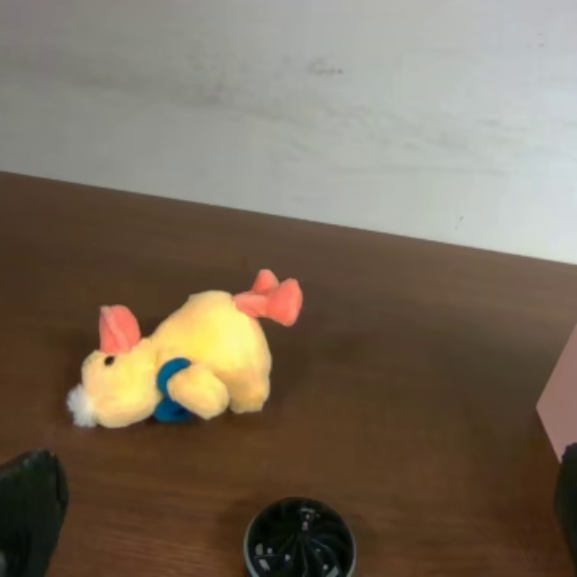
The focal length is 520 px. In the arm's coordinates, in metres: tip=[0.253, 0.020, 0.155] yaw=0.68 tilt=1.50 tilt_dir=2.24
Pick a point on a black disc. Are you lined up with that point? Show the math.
Black disc: at (300, 544)
Spot straight below the gripper: below the image
Error right in the image ≈ 0.014 m
Error up in the image ≈ 0.078 m
Image right, in the arm's axes = (cos(yaw), sin(yaw)) = (cos(0.68), sin(0.68)) = (0.778, 0.629)
Image up, in the arm's axes = (-sin(yaw), cos(yaw)) = (-0.629, 0.778)
Move = error right × image right + error up × image up = 0.014 × (0.778, 0.629) + 0.078 × (-0.629, 0.778) = (-0.038, 0.069) m
Goal = tip + move = (0.253, 0.020) + (-0.038, 0.069) = (0.215, 0.089) m
Length of the move = √((-0.038)² + 0.069²) = 0.079 m
Lined up (within 0.02 m)? 0.079 ≥ 0.02, so no
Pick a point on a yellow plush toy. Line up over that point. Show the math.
Yellow plush toy: at (172, 375)
Spot straight below the gripper: below the image
Error right in the image ≈ -0.063 m
Error up in the image ≈ 0.163 m
Image right, in the arm's axes = (cos(yaw), sin(yaw)) = (cos(0.68), sin(0.68)) = (0.778, 0.629)
Image up, in the arm's axes = (-sin(yaw), cos(yaw)) = (-0.629, 0.778)
Move = error right × image right + error up × image up = -0.063 × (0.778, 0.629) + 0.163 × (-0.629, 0.778) = (-0.152, 0.087) m
Goal = tip + move = (0.253, 0.020) + (-0.152, 0.087) = (0.101, 0.107) m
Length of the move = √((-0.152)² + 0.087²) = 0.175 m
Lined up already (within 0.02 m)? 0.175 ≥ 0.02, so no
